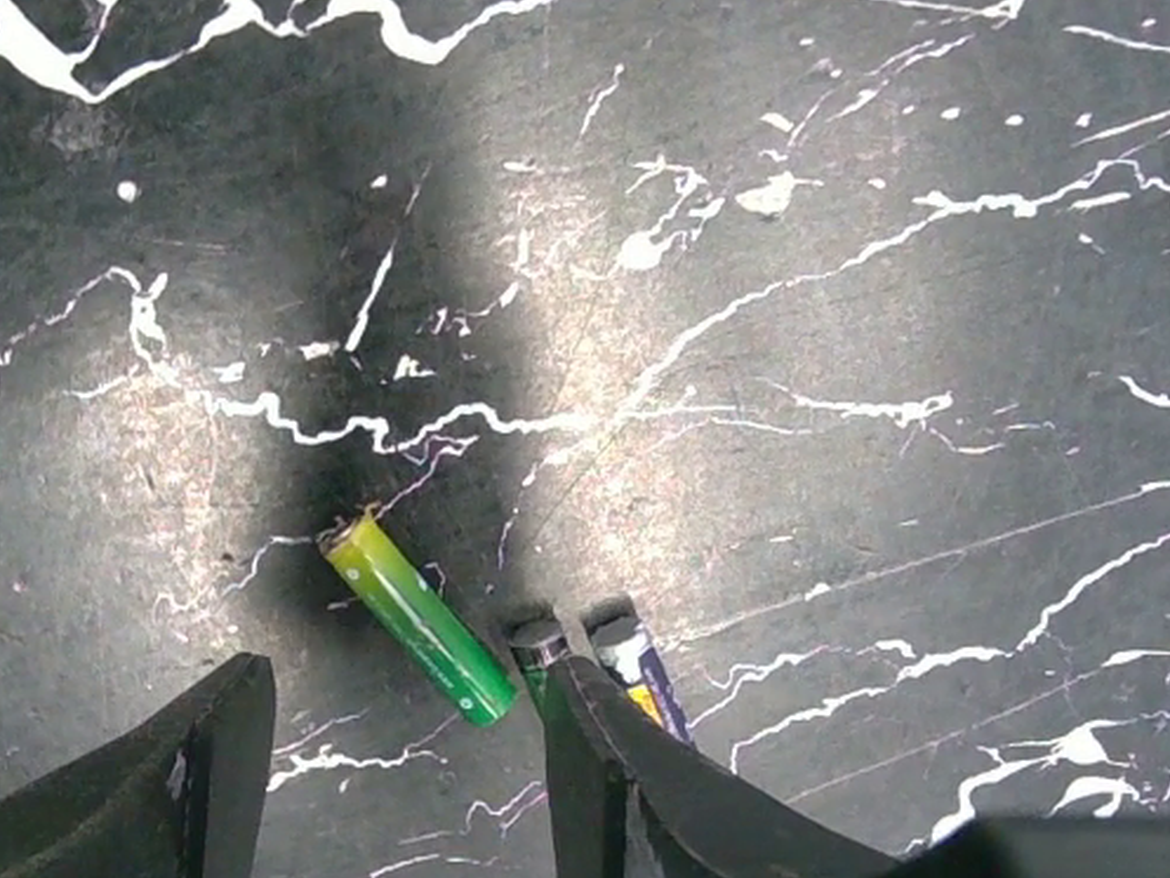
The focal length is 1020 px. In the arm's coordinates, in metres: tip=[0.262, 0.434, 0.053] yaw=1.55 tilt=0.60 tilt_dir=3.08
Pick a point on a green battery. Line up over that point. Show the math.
Green battery: at (361, 549)
Going straight down, the gripper lands at: (404, 617)
Offset right in the image ≈ -0.007 m
Offset up in the image ≈ 0.012 m
Image right, in the arm's axes = (cos(yaw), sin(yaw)) = (cos(1.55), sin(1.55)) = (0.021, 1.000)
Image up, in the arm's axes = (-sin(yaw), cos(yaw)) = (-1.000, 0.021)
Move = offset right * image right + offset up * image up = -0.007 * (0.021, 1.000) + 0.012 * (-1.000, 0.021) = (-0.012, -0.007) m
Target = tip + move = (0.262, 0.434) + (-0.012, -0.007) = (0.250, 0.427) m
Distance to move = sqrt((-0.012)^2 + (-0.007)^2) = 0.014 m
Lined up before moving (within 0.02 m)? 0.014 < 0.02, so yes
